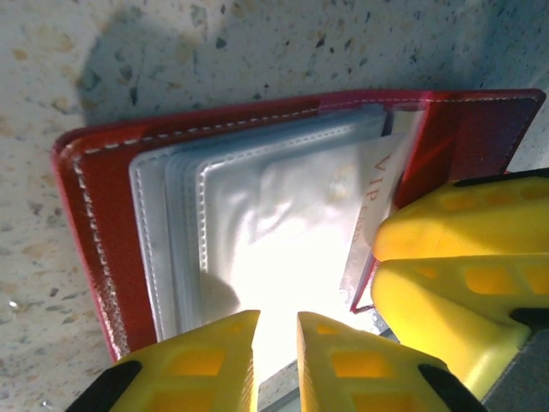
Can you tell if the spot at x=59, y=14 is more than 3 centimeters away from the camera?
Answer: Yes.
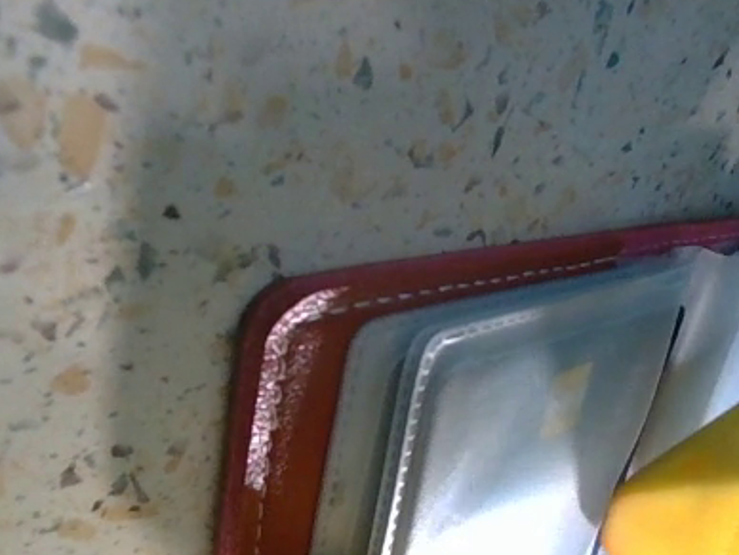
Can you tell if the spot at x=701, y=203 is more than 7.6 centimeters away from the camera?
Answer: Yes.
